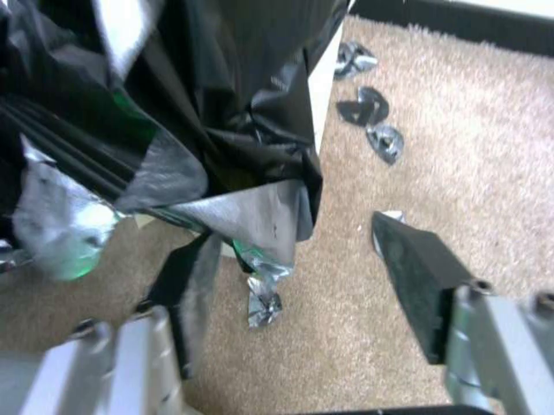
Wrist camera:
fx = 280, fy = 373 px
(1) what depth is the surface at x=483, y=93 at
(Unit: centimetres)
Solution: 49.3 cm from the camera.
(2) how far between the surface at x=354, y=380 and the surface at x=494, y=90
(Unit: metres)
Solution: Approximately 0.457 m.
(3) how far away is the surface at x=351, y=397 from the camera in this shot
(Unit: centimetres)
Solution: Roughly 33.1 cm from the viewpoint.
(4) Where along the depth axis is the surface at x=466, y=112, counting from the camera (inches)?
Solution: Roughly 18.8 in.
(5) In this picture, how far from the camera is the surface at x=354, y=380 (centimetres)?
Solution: It's about 33.8 cm away.
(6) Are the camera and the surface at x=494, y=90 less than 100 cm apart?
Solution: Yes.
